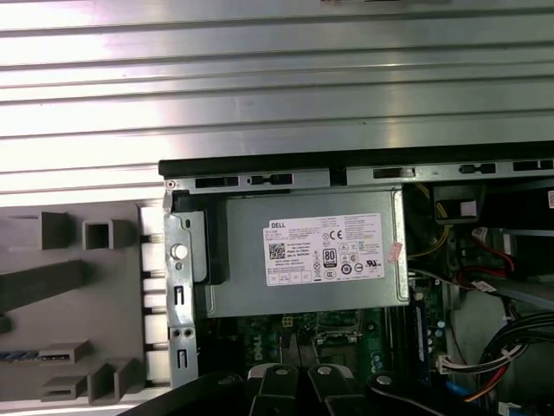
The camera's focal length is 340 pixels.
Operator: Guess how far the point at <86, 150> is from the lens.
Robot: About 38.1 centimetres
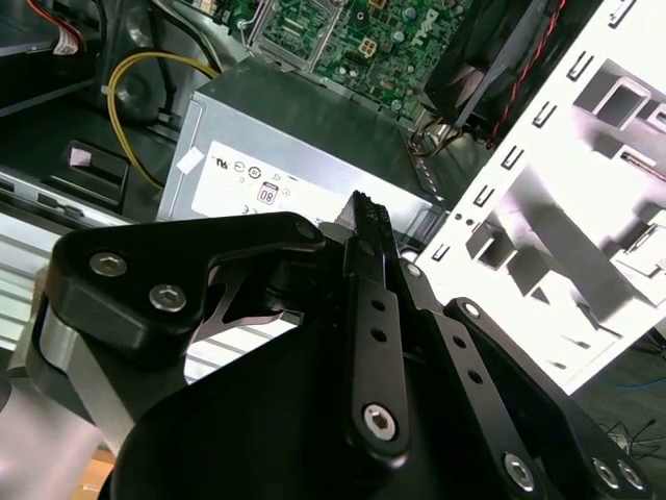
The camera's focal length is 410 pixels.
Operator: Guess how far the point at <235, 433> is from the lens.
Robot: About 6.1 centimetres
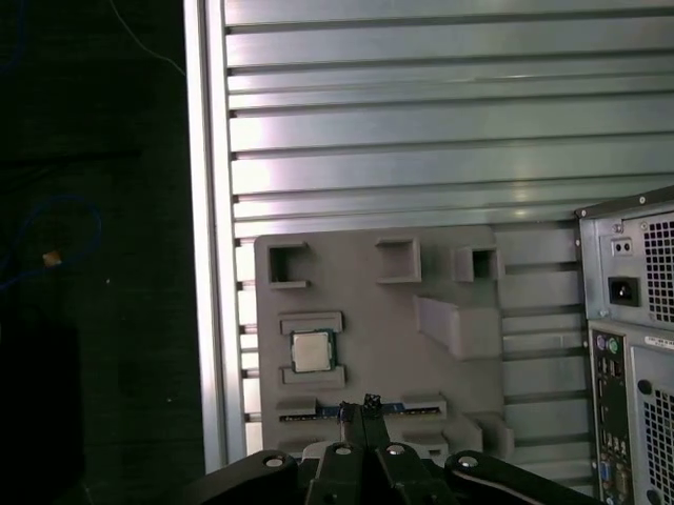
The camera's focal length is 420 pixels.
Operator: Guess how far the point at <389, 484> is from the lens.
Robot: About 9.5 centimetres
